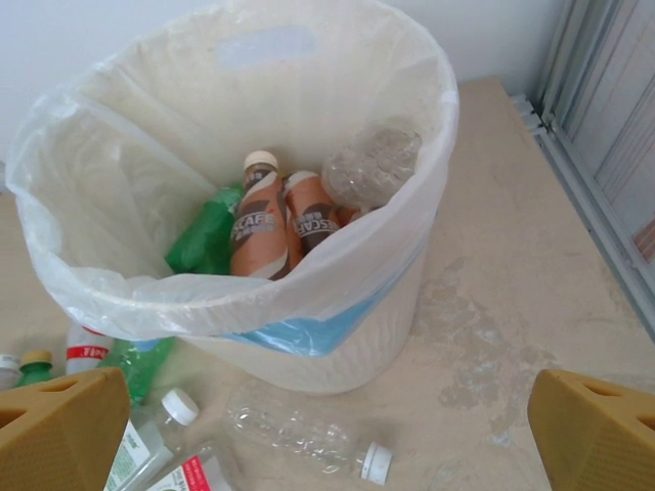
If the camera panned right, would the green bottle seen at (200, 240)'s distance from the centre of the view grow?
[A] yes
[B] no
A
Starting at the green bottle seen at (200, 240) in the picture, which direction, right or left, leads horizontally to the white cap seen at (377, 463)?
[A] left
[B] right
B
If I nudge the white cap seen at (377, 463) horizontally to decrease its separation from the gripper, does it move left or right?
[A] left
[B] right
A
